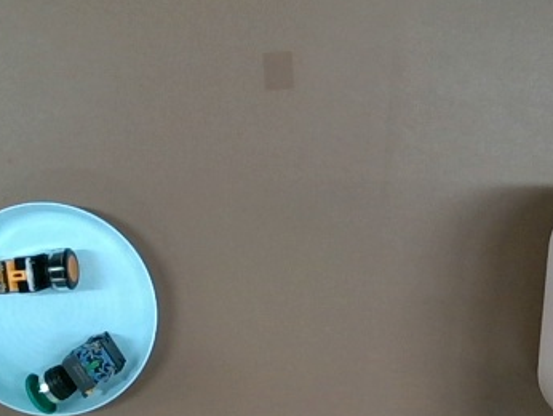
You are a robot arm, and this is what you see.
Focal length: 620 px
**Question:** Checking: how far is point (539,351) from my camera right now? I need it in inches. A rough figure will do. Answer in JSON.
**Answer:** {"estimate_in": 21}

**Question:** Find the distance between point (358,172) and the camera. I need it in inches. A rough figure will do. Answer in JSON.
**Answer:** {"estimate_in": 21}

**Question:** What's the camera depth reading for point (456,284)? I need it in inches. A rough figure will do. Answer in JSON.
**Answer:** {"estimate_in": 21}

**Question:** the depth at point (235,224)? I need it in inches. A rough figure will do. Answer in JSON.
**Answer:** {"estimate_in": 21}

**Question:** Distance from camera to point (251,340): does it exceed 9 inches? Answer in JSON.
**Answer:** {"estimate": true}

